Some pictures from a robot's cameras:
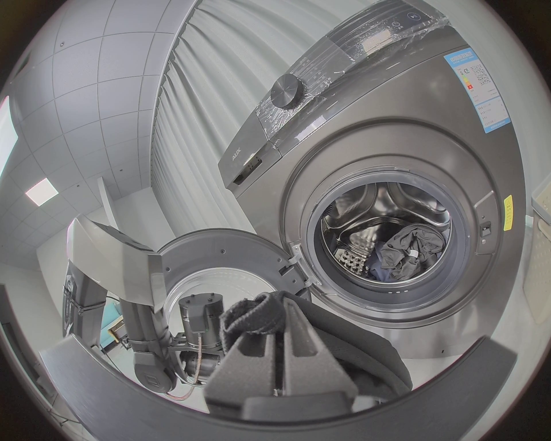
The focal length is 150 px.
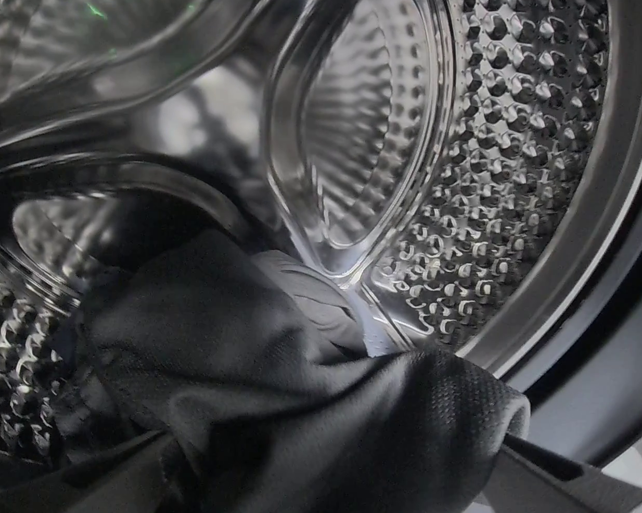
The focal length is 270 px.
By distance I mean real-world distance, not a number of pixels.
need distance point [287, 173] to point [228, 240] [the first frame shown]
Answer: Taking depth into account, point [287, 173] and point [228, 240] are 18.3 cm apart.
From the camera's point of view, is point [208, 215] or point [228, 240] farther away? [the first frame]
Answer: Comparing how far point [228, 240] and point [208, 215] are from the camera, the farther is point [208, 215].
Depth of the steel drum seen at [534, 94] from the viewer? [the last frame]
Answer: From the look of it, the steel drum seen at [534, 94] is 18.4 cm from the camera.
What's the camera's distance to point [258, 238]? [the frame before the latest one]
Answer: The distance between the lens and point [258, 238] is 33.9 cm.
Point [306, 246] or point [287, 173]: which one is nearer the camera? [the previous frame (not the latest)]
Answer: Comparing point [306, 246] and point [287, 173], the smaller distance from the camera belongs to point [287, 173].
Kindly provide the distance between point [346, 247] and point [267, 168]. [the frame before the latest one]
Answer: The distance of point [346, 247] from point [267, 168] is about 49.1 cm.
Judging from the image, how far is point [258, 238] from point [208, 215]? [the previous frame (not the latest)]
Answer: distance from point [258, 238] to point [208, 215] is roughly 151.7 cm
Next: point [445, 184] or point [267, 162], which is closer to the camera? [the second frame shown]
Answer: Of point [445, 184] and point [267, 162], the lower depth value goes to point [267, 162].
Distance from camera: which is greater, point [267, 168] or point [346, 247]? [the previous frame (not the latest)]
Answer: Between point [267, 168] and point [346, 247], the greater distance from the camera belongs to point [346, 247].
